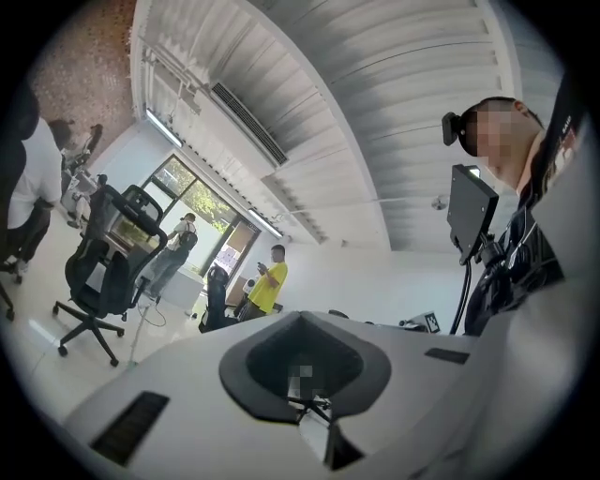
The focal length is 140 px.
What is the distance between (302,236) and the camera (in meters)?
6.195

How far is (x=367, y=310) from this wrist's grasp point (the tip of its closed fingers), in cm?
420.2

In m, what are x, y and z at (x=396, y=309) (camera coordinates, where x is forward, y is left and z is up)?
(2.987, -2.387, -1.860)

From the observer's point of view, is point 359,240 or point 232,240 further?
point 232,240

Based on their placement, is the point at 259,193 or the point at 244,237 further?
the point at 244,237

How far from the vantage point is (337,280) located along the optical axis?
4379 mm

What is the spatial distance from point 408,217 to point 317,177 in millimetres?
2307

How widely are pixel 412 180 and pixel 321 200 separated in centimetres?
222.8

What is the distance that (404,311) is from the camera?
2.842m

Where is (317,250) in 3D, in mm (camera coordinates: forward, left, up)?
(5614, -616, -562)

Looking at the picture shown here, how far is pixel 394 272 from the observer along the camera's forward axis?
3.531 meters

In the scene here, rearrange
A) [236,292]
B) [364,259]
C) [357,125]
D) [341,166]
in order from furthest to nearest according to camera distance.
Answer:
[236,292] → [364,259] → [341,166] → [357,125]

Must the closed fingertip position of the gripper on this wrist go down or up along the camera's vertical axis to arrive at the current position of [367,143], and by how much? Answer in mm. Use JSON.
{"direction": "up", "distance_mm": 1588}

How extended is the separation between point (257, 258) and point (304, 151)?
198.49 inches

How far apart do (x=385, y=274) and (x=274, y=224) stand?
189.16 inches

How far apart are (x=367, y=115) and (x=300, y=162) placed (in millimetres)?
1655

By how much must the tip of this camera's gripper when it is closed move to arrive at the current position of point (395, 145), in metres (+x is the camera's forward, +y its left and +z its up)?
(1.675, -1.467, 1.495)

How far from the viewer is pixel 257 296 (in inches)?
98.64

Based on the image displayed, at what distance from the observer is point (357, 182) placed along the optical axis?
9.014 feet

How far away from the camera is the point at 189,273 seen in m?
3.264

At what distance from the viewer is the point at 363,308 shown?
11.382ft

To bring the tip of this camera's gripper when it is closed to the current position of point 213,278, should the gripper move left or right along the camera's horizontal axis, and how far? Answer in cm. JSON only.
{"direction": "left", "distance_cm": 127.7}

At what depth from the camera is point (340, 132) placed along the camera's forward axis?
6.563 ft

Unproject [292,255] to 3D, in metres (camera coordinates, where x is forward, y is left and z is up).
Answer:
(6.243, 0.395, -0.834)

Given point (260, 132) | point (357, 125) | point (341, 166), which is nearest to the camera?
point (357, 125)

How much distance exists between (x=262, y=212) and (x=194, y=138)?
3.728m

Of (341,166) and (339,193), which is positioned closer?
(341,166)
